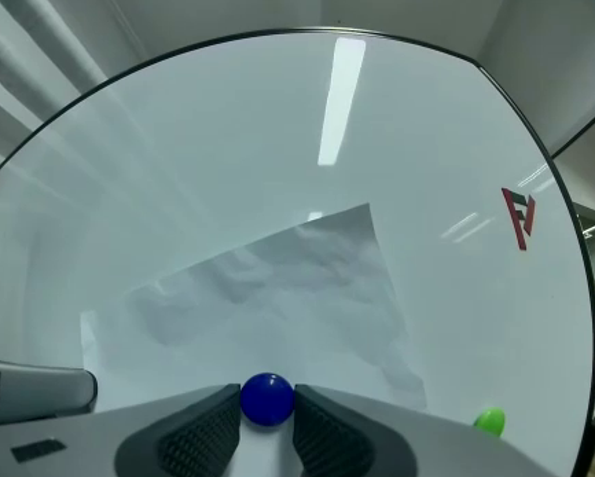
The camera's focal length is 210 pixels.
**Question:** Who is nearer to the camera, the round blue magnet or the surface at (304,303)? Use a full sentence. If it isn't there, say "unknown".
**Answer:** In this photo, of the round blue magnet and the surface at (304,303), the one closer to the camera is the round blue magnet.

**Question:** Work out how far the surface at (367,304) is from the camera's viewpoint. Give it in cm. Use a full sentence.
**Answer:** The distance between the lens and the surface at (367,304) is 12.1 centimetres.

